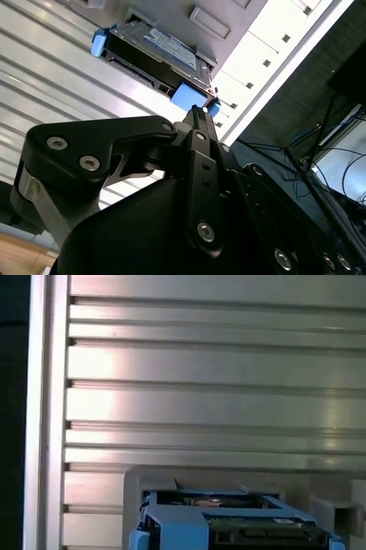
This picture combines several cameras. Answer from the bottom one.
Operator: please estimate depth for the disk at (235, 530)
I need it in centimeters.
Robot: 20.6 cm.
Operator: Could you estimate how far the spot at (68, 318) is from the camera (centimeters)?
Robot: 35.9 cm.
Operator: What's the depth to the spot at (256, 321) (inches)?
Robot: 14.5 in.
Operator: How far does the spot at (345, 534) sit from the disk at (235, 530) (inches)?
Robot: 8.4 in.
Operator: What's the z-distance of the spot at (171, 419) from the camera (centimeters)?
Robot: 35.9 cm.
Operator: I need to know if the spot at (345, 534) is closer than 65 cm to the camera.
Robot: Yes.
